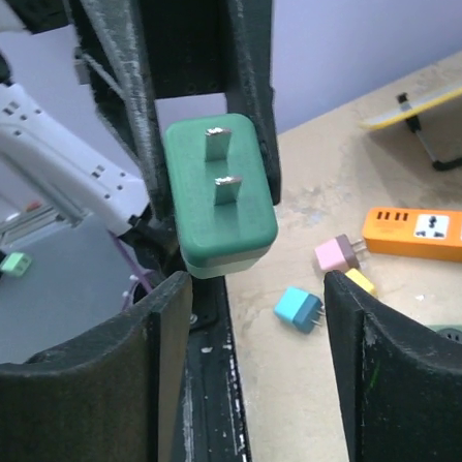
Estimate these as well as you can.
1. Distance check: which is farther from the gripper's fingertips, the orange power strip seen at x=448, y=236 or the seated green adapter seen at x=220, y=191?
The orange power strip
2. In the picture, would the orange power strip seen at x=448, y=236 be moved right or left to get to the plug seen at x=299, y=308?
Left
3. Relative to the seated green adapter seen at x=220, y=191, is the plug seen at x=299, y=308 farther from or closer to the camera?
Farther
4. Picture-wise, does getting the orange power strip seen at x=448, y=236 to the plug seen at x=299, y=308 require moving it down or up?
Down
